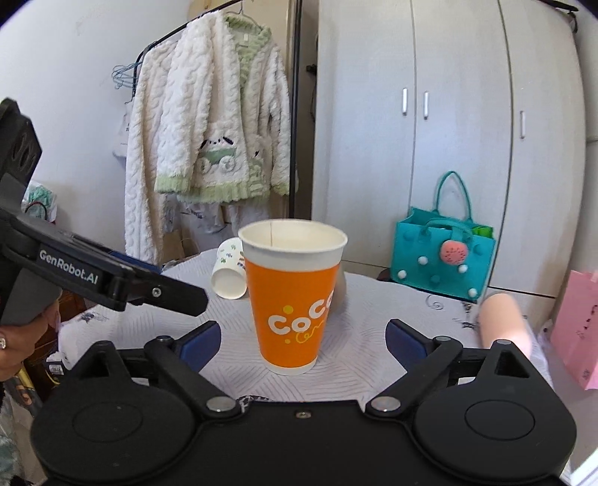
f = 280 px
What's the camera depth reading for the orange cup at (x=295, y=299)?

Around 21.5 cm.

How far off is point (x=107, y=76) from whoever took this picture?

Around 90.2 cm.

What's the distance to point (x=500, y=418) from the camera position?

Around 4.3 cm.

Which one is less deep in the scene, point (x=174, y=219) or point (x=250, y=392)?

Point (x=250, y=392).

How big is the depth gap between point (x=411, y=205) and point (x=130, y=283)?

Around 77.0 cm.

camera to point (x=329, y=371) distance pls

Around 26.2 cm.

